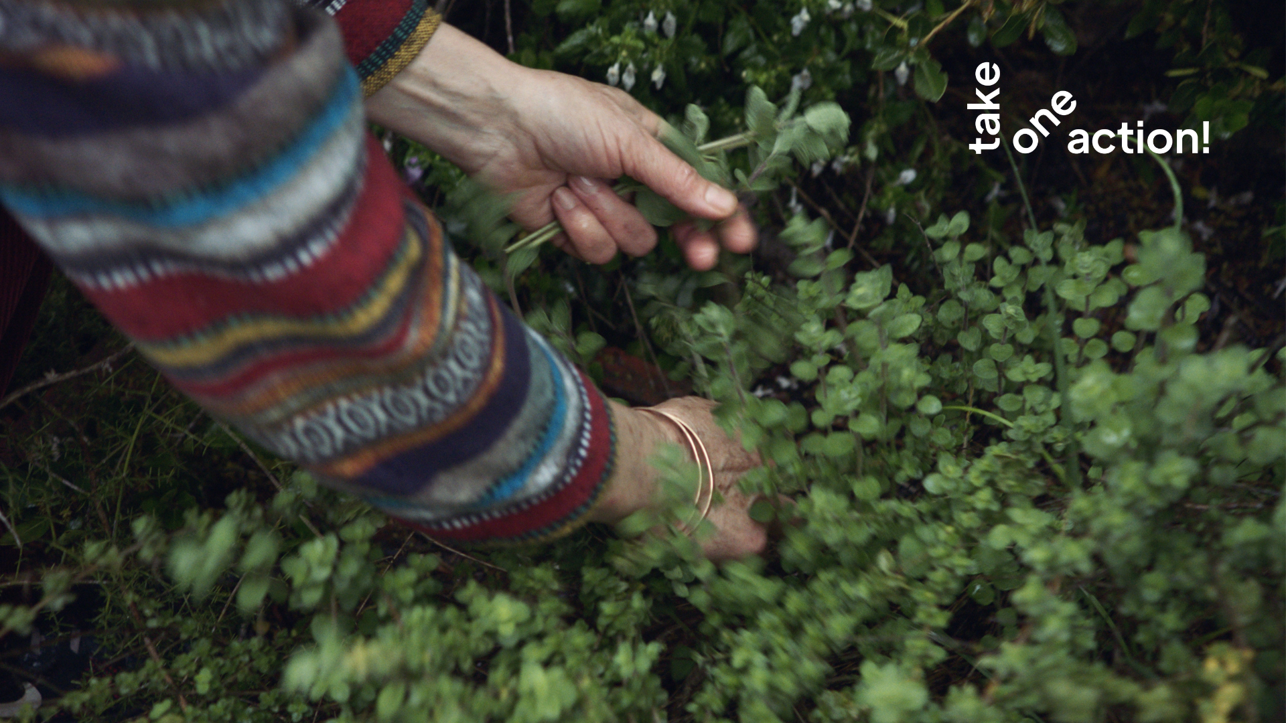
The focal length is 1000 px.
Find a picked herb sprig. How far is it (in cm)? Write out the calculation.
Position in the image: (715, 164)
Opposite edges: (491, 241), (844, 112)
Span in pixels = sqrt((844 - 491)**2 + (241 - 112)**2) = 376 px
Real span ~ 17.3 cm
Depth = focal length * real span / span in pixels = 1000 * 17.3 / 376 = 46.0 cm
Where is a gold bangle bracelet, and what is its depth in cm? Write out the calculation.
Position in the image: (700, 460)
Opposite edges: (664, 410), (708, 513)
Span in pixels = sqrt((708 - 664)**2 + (513 - 410)**2) = 112 px
Real span ~ 5.0 cm
Depth = focal length * real span / span in pixels = 1000 * 5.0 / 112 = 44.6 cm
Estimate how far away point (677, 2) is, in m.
0.527
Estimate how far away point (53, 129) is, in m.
0.255
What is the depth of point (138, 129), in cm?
25.4
